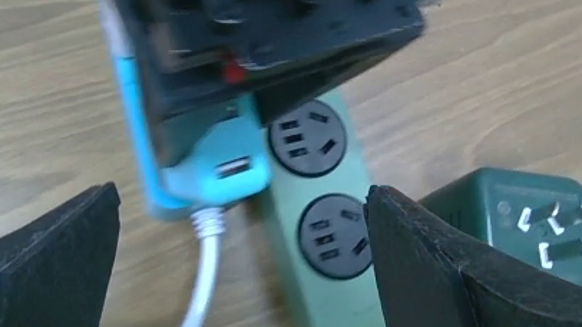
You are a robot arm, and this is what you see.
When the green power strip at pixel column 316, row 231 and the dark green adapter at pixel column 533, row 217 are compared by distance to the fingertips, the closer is the green power strip.
